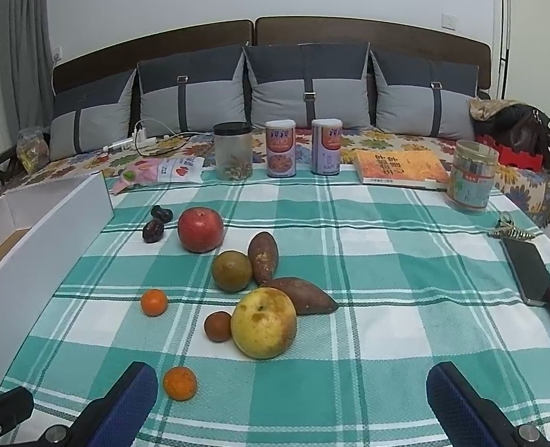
**Question:** Along the viewing direction, how far away is the spot at <238, 435> (millimetres)? No need to be exact. Just the number.
**Answer:** 217

**Question:** Distance between the spot at <343, 410> and the spot at <263, 429> please
(in millimetres) No need to be exact. Just the number.
**Answer:** 70

**Question:** Can you estimate how far the spot at <349, 368> is from the spot at <238, 435> (millimetres)? No need to be exact. Just the number.
**Answer:** 122

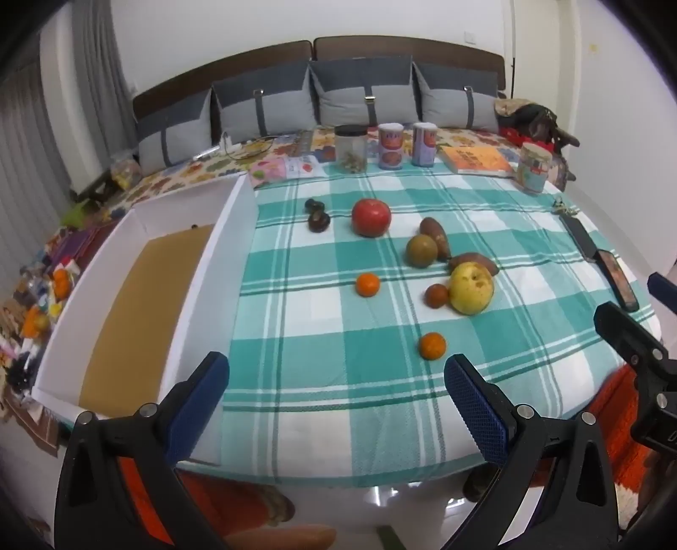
**Question:** Along the viewing direction, how far away is the spot at <499, 164> (millimetres)? No need to be exact. Just the number.
**Answer:** 597

**Question:** Distance between the spot at <272, 84> and the spot at <499, 164> please
(in millimetres) No need to be exact. Just the number.
**Answer:** 1178

**Question:** Can you estimate how far the spot at <200, 272> is from the spot at <292, 458> (millimetres)? No need to be exact. Just the number.
**Answer:** 227

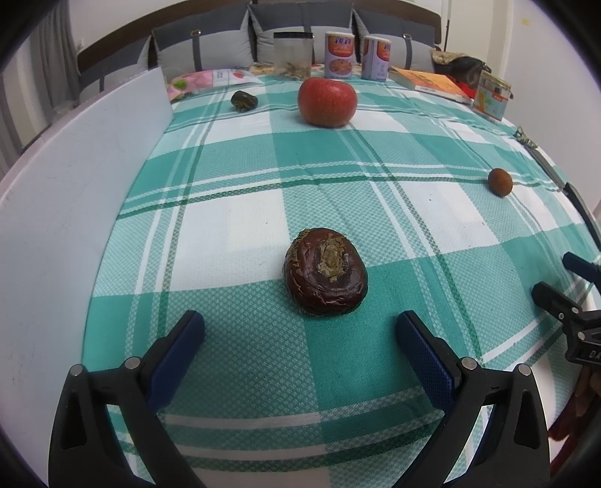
**Question:** Along the viewing direction, how far away is the spot at <428, 357> (millimetres)? No need to be exact. Just the number.
**Answer:** 73

**Question:** Distance between the spot at <410, 231> and the spot at <220, 229> please
(in millimetres) No need to be exact. Just the number.
**Answer:** 127

**Question:** Can you estimate how far the spot at <224, 196> is from the spot at <372, 296> (millimetres)? No need to be exact. Just the number.
**Answer:** 126

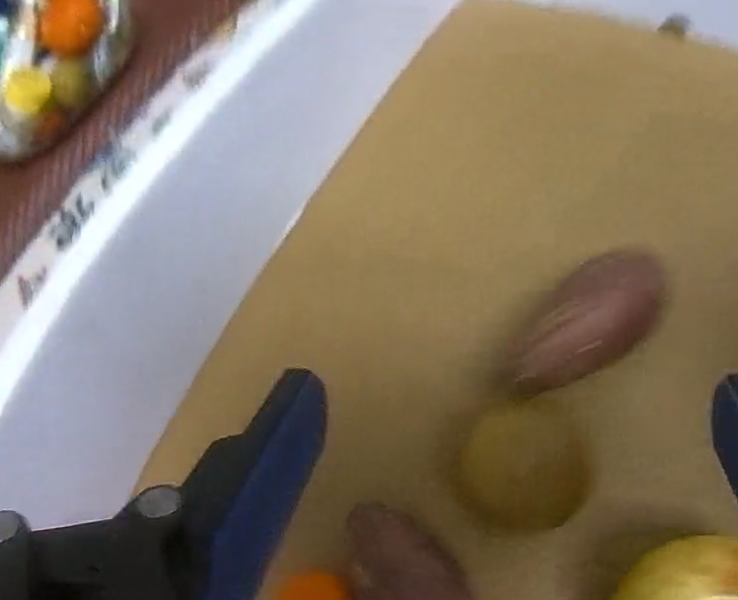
**Question:** Along the viewing direction, how far away is the spot at <150, 6> (millimetres)? No need to be exact. Just the number.
**Answer:** 614

**Question:** Distance between the spot at <126, 373> and the spot at <577, 4> please
(in millimetres) No need to be exact. Just the number.
**Answer:** 343

**Question:** Can you estimate how far the spot at <292, 304> is from the spot at <29, 447> (millimetres)? No need to be exact. Just the number.
**Answer:** 138

